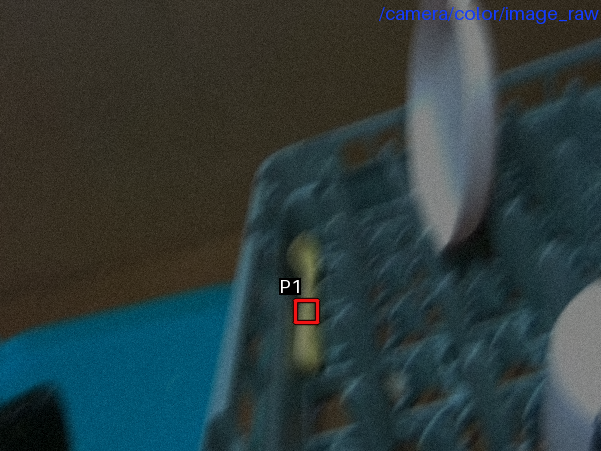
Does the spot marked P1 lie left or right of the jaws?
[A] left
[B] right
A
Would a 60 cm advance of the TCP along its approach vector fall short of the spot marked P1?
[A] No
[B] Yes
A
